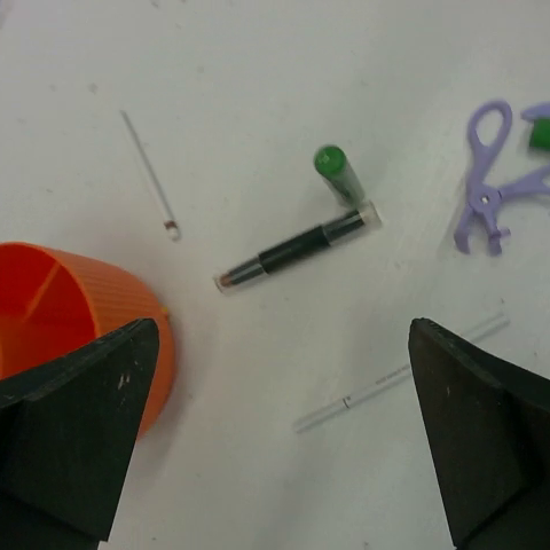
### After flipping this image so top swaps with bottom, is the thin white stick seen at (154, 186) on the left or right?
left

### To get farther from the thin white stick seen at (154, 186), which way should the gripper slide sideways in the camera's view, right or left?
right

